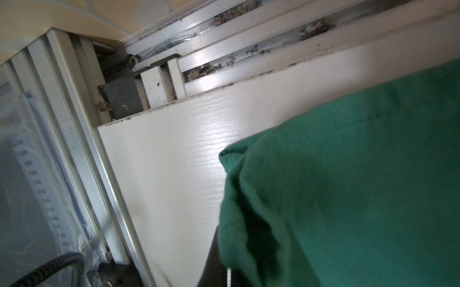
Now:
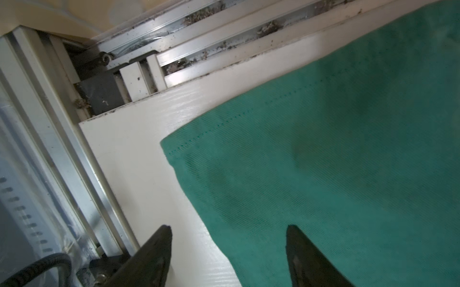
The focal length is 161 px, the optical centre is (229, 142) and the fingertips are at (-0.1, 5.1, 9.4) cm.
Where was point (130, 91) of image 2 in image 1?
[149, 97]
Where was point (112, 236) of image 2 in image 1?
[121, 244]
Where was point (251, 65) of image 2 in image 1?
[287, 75]
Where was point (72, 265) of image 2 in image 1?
[84, 264]
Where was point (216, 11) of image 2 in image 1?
[249, 9]
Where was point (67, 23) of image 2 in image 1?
[96, 25]
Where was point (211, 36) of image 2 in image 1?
[240, 38]
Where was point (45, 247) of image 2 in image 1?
[64, 240]
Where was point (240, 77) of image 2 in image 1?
[272, 90]
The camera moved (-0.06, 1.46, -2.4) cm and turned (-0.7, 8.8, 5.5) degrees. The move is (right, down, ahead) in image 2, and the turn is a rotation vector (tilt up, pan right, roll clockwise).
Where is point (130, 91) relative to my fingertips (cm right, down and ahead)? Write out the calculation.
Match in image 1: (149, 97)
Lens distortion: small
Without the rotation = (149, 97) rotated by (0.7, -8.8, -5.5) degrees = (110, 100)
Shift in x = 110 − 130 = -20 px
Pixels from centre = 110 − 229 = -119 px
Depth = (focal length × move right − pixels from centre × move ahead) / shift = (161 × (-0.06) − (-119) × (-2.4)) / (-20) = (-9.66 − 285.6) / (-20) = -295.26 / (-20) = 14.8 cm
Right of the camera ≈ -9.2 cm
Down from the camera ≈ -4.4 cm
Offset = (right, down, depth) − fingertips = (-9.2, -4.4, 14.8) − (-0.1, 5.1, 9.4) = (-9.1, -9.5, 5.4) cm
Between the fingers? no
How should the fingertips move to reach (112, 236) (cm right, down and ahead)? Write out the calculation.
Match in image 1: (121, 244)
Lens distortion: small
Without the rotation = (121, 244) rotated by (0.7, -8.8, -5.5) degrees = (94, 266)
Shift in y = 266 − 236 = 30 px
Pixels from centre = 266 − 142 = 124 px
Depth = (focal length × move down − pixels from centre × move ahead) / shift = (161 × 1.46 − 124 × (-2.4)) / 30 = (235.06 − (-297.6)) / 30 = 532.66 / 30 = 17.8 cm
Right of the camera ≈ -13.0 cm
Down from the camera ≈ 9.7 cm
Offset = (right, down, depth) − fingertips = (-13.0, 9.7, 17.8) − (-0.1, 5.1, 9.4) = (-12.9, 4.6, 8.4) cm
Between the fingers? no
